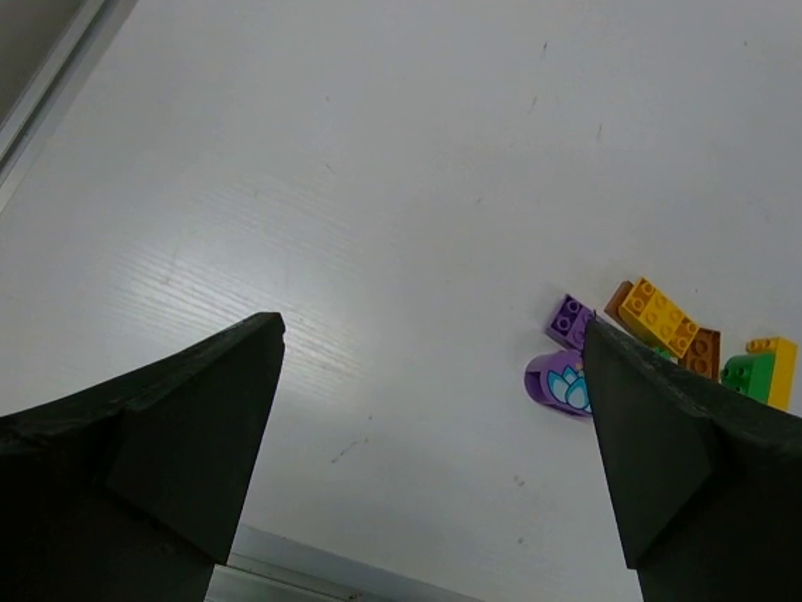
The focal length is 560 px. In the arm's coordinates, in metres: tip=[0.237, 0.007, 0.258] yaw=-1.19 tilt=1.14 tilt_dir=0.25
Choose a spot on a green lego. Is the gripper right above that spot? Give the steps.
Green lego: pixel (744, 375)
Going straight down, the gripper lands at: (343, 375)
Offset right in the image: about 0.316 m
Offset up in the image: about 0.005 m
Image right, in the arm's axes = (cos(yaw), sin(yaw)) = (cos(-1.19), sin(-1.19)) = (0.372, -0.928)
Image up, in the arm's axes = (-sin(yaw), cos(yaw)) = (0.928, 0.372)
Move = offset right * image right + offset up * image up = 0.316 * (0.372, -0.928) + 0.005 * (0.928, 0.372) = (0.122, -0.291) m
Goal = tip + move = (0.237, 0.007) + (0.122, -0.291) = (0.359, -0.284) m
Length of the move = sqrt(0.122^2 + (-0.291)^2) = 0.316 m
Lined up (within 0.02 m)? 0.316 >= 0.02, so no
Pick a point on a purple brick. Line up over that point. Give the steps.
Purple brick: pixel (566, 329)
Going straight down, the gripper lands at: (343, 375)
Offset right in the image: about 0.160 m
Offset up in the image: about 0.035 m
Image right, in the arm's axes = (cos(yaw), sin(yaw)) = (cos(-1.19), sin(-1.19)) = (0.372, -0.928)
Image up, in the arm's axes = (-sin(yaw), cos(yaw)) = (0.928, 0.372)
Move = offset right * image right + offset up * image up = 0.160 * (0.372, -0.928) + 0.035 * (0.928, 0.372) = (0.092, -0.135) m
Goal = tip + move = (0.237, 0.007) + (0.092, -0.135) = (0.329, -0.128) m
Length of the move = sqrt(0.092^2 + (-0.135)^2) = 0.163 m
Lined up before the move (within 0.02 m)? 0.163 >= 0.02, so no
